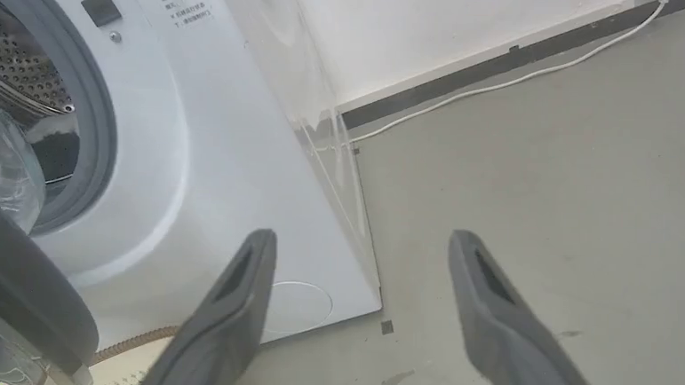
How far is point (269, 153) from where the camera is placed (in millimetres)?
422

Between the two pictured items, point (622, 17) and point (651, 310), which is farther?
point (622, 17)

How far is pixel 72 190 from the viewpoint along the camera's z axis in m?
0.45

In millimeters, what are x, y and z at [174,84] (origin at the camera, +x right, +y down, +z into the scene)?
(-148, -95, 390)

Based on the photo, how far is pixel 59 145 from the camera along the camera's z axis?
57.8 centimetres

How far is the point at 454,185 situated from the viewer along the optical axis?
0.77 metres

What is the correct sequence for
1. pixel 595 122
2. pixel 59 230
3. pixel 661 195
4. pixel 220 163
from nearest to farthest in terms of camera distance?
pixel 220 163 < pixel 59 230 < pixel 661 195 < pixel 595 122

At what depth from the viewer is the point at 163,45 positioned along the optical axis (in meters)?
0.35

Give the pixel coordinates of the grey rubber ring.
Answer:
(90, 107)

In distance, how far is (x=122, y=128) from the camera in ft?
1.36

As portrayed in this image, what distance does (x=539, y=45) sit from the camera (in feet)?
3.04

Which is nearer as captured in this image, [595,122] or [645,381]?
[645,381]

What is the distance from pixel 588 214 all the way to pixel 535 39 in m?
0.46

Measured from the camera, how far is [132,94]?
396 millimetres

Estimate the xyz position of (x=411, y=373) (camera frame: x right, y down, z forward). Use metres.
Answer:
(0.089, 0.234, 0.549)

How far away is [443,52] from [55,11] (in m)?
0.75

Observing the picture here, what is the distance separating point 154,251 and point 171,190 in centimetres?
8.1

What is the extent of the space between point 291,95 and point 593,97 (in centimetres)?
63.6
